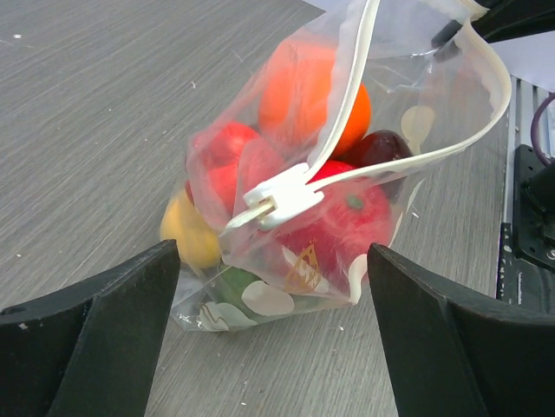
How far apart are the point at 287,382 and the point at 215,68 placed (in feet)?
1.23

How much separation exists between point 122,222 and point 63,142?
4.36 inches

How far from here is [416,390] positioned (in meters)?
0.10

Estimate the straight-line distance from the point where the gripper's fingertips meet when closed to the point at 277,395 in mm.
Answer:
144

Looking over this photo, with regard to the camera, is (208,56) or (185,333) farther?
(208,56)

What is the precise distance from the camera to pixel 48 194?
0.29 meters

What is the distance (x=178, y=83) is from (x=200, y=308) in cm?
27.8

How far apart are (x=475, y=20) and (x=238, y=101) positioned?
257mm

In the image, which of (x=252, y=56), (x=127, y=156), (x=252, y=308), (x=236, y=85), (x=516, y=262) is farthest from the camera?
(x=252, y=56)

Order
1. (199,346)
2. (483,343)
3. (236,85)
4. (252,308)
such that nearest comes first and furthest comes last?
(483,343) → (252,308) → (199,346) → (236,85)

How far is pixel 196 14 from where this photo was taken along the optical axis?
1.657ft

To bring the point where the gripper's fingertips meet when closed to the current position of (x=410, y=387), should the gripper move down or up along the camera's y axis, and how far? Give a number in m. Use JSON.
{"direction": "down", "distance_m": 0.036}

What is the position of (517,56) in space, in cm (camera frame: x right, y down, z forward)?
(41.5, -26.7, 58.3)

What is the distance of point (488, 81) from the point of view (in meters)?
0.14

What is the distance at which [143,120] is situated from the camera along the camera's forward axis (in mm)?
362

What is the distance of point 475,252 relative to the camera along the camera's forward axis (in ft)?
1.16

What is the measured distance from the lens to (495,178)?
42.9cm

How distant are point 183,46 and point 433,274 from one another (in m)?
0.46

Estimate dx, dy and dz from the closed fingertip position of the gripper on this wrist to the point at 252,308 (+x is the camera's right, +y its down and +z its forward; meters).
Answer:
(-0.013, 0.043, 0.057)

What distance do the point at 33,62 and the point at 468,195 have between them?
1.711 ft

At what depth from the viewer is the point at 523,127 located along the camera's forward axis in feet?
1.69

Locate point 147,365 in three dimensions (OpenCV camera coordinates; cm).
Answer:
(-4.4, 5.2, 11.4)

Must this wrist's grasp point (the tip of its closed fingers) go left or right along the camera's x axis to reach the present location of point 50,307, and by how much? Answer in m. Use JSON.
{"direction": "left", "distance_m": 0.048}

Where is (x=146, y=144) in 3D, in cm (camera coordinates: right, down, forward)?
(-13.4, -6.6, 34.4)

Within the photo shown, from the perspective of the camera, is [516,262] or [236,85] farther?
[236,85]

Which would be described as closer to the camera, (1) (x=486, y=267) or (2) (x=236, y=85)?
(1) (x=486, y=267)

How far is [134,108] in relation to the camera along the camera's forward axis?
1.210 feet
